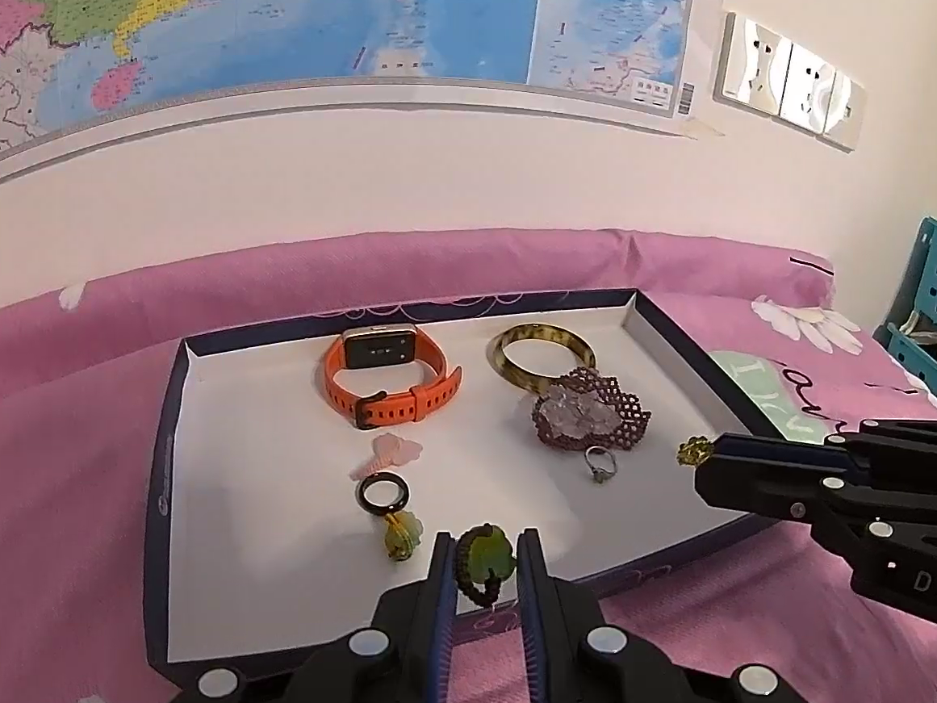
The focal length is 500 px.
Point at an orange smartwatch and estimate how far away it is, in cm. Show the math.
Position in the image: (368, 345)
Edge pixels: (323, 385), (447, 364)
Size in pixels = √((447 − 323)² + (385 − 364)²) = 126 px
Actual size ≈ 6.8 cm
Distance from the camera = focal length × actual size / size in pixels = 500 × 6.8 / 126 = 27.0 cm
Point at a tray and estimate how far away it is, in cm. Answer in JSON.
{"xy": [265, 561], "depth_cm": 18.1}
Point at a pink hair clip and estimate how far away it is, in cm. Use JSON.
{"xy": [391, 451], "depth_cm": 22.6}
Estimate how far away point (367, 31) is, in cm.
23.1
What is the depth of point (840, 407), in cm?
30.8
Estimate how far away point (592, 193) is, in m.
0.363
